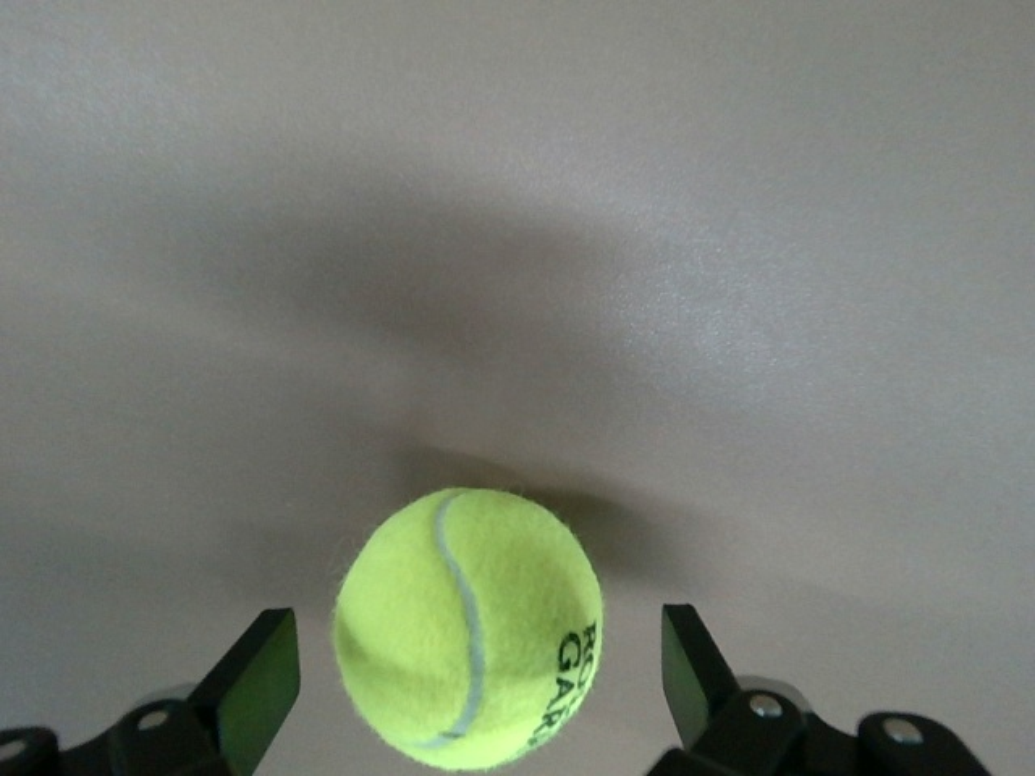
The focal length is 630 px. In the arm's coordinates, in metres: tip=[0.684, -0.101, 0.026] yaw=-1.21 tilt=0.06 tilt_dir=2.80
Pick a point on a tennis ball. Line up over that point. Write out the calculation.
Tennis ball: at (469, 613)
Where the gripper would land: (480, 618)
Gap right in the picture: about 0.001 m
Gap up in the picture: about 0.017 m
Picture right, in the arm's axes = (cos(yaw), sin(yaw)) = (cos(-1.21), sin(-1.21)) = (0.353, -0.936)
Picture up, in the arm's axes = (-sin(yaw), cos(yaw)) = (0.936, 0.353)
Move = gap right * picture right + gap up * picture up = 0.001 * (0.353, -0.936) + 0.017 * (0.936, 0.353) = (0.016, 0.005) m
New position = tip + move = (0.684, -0.101) + (0.016, 0.005) = (0.700, -0.096) m
Distance to move = sqrt(0.016^2 + 0.005^2) = 0.017 m
Lined up before the move (within 0.02 m)? 0.017 < 0.02, so yes
